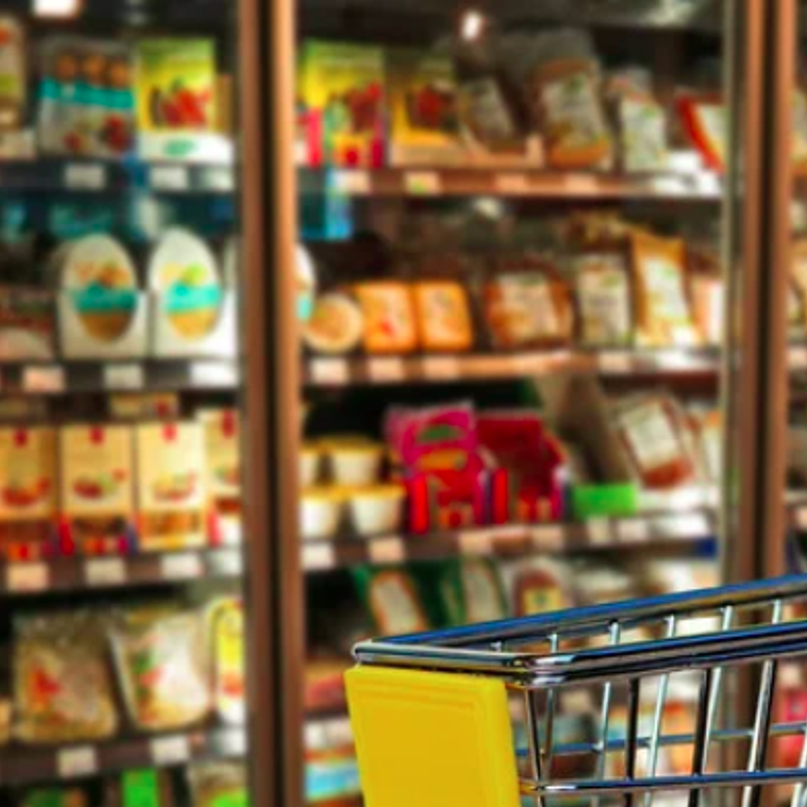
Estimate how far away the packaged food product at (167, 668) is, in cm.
281.6
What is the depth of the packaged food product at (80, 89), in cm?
265.4
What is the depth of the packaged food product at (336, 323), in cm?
284.8
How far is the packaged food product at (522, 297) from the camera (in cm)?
302.3
